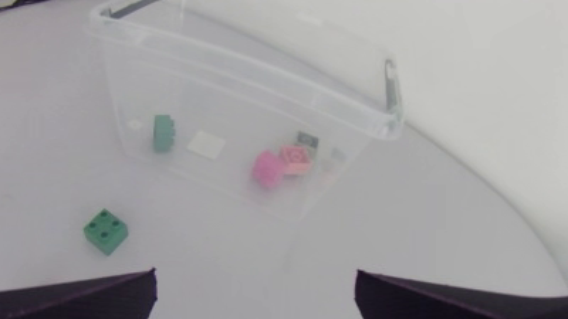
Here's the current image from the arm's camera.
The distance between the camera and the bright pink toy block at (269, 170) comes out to 31.1 cm.
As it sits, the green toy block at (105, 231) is 2.3 cm tall.
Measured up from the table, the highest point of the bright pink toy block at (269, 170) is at 8.5 cm.
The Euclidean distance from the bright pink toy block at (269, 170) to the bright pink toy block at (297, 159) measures 3.7 cm.
